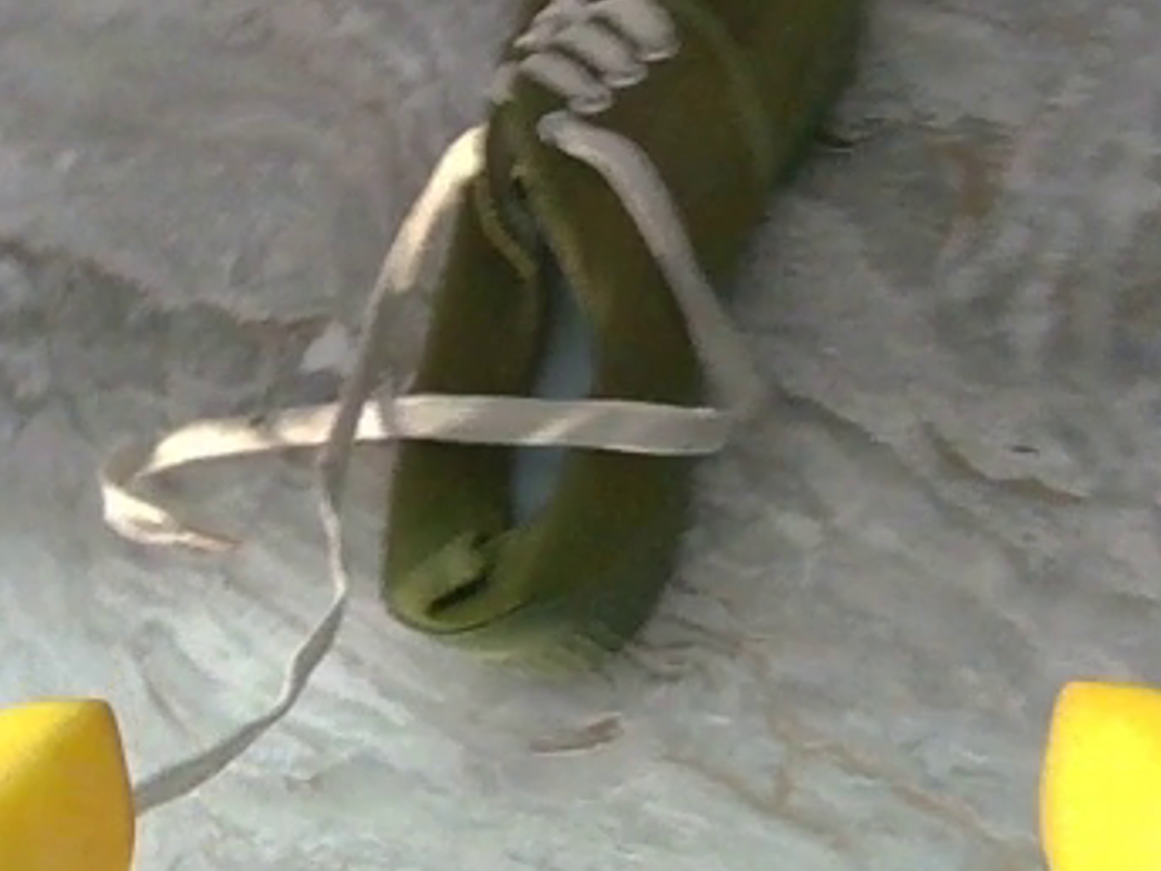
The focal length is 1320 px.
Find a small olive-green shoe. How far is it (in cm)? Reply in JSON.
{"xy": [683, 45], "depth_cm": 33.7}
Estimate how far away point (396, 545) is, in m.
0.31
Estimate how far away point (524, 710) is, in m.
0.33
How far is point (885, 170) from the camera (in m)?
0.35
